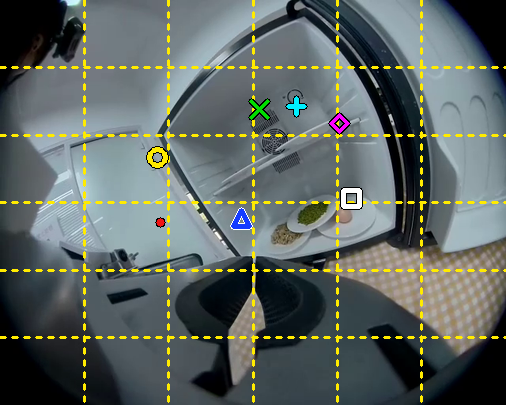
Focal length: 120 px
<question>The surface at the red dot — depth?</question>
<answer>The surface at the red dot lies at roughly 1.113 m from the camera.</answer>
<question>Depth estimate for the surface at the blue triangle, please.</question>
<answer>The estimated depth of the surface at the blue triangle from the camera is 0.364 m.</answer>
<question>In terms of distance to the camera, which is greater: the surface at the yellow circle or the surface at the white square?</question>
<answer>Of the surface at the yellow circle and the surface at the white square, the more remote from the camera is the surface at the yellow circle.</answer>
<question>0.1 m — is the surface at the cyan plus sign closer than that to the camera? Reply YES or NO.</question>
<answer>NO</answer>
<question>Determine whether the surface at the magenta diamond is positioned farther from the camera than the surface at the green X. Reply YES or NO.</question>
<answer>NO</answer>
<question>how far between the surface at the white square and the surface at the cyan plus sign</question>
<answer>The vector from the surface at the white square to the surface at the cyan plus sign has a length of 0.307 m.</answer>
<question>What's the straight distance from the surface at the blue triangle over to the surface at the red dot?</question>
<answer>The distance of the surface at the blue triangle from the surface at the red dot is about 1.255 m.</answer>
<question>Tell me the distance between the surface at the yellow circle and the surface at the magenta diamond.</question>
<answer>distance from the surface at the yellow circle to the surface at the magenta diamond is roughly 1.829 m</answer>
